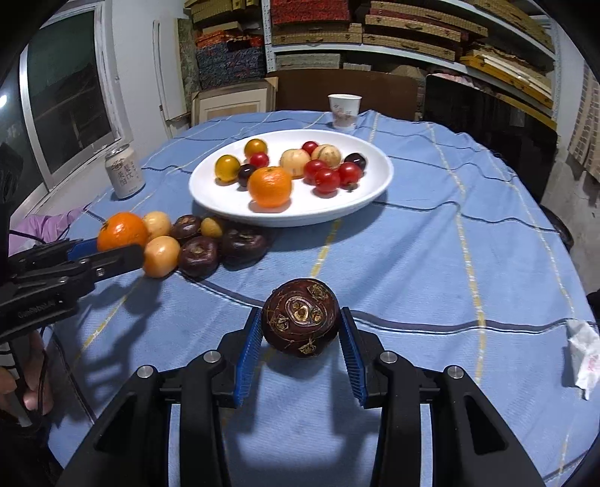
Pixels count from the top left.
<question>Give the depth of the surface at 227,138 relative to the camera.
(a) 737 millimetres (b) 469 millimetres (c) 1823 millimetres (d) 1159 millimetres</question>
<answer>b</answer>
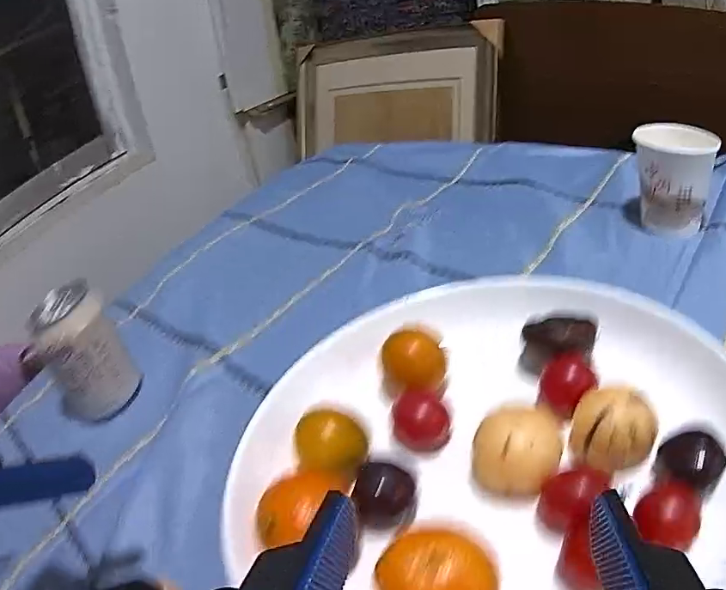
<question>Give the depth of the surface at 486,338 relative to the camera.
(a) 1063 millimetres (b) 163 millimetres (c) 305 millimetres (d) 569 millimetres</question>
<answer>c</answer>
